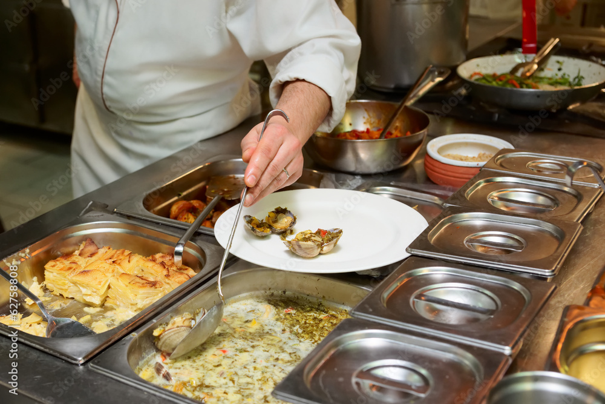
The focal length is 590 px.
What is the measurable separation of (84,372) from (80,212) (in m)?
0.57

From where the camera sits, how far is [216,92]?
170 centimetres

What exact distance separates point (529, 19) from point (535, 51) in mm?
112

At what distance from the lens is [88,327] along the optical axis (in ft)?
3.51

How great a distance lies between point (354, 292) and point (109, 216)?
23.1 inches

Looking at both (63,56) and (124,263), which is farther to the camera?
(63,56)

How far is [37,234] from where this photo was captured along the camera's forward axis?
4.05 feet

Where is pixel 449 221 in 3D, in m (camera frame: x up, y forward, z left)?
(-0.04, 1.15, -0.28)

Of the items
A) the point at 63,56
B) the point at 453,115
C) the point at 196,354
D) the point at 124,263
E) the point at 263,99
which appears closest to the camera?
the point at 196,354

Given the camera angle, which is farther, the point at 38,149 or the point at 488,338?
the point at 38,149

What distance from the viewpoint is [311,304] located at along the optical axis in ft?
3.70

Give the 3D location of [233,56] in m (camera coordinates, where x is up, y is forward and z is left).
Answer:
(0.40, 1.64, 0.19)

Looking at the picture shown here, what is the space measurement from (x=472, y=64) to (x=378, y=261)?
1.29 m

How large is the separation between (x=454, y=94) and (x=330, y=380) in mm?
1516

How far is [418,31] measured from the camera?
207 cm

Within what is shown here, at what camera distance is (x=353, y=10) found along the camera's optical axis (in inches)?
99.0

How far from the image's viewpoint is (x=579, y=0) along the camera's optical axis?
3.91 meters

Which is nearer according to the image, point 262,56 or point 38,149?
point 262,56

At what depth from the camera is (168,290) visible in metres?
1.12

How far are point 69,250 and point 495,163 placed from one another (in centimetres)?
96

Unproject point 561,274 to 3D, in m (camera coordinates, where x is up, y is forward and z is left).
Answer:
(-0.12, 1.02, -0.45)

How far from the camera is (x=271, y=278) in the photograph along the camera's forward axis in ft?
3.76

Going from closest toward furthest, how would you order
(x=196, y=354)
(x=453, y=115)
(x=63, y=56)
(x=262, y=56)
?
(x=196, y=354), (x=262, y=56), (x=453, y=115), (x=63, y=56)
